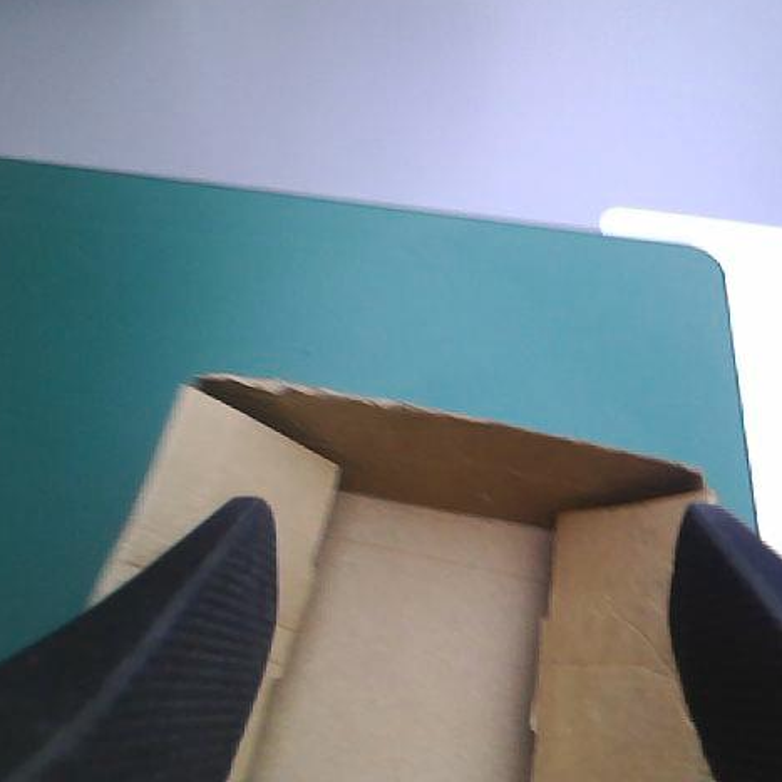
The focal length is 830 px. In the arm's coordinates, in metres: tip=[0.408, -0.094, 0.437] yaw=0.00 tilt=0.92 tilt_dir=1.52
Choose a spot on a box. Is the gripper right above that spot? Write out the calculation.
Box: at (412, 655)
Spot straight below the gripper: (414, 773)
Gap right in the image ≈ -0.004 m
Gap up in the image ≈ 0.053 m
Image right, in the arm's axes = (cos(yaw), sin(yaw)) = (cos(0.00), sin(0.00)) = (1.000, 0.000)
Image up, in the arm's axes = (-sin(yaw), cos(yaw)) = (0.000, 1.000)
Move = gap right * image right + gap up * image up = -0.004 * (1.000, 0.000) + 0.053 * (0.000, 1.000) = (-0.004, 0.053) m
Target = tip + move = (0.408, -0.094) + (-0.004, 0.053) = (0.404, -0.041) m
Distance to move = sqrt((-0.004)^2 + 0.053^2) = 0.053 m
Lined up (within 0.02 m)? 0.053 >= 0.02, so no
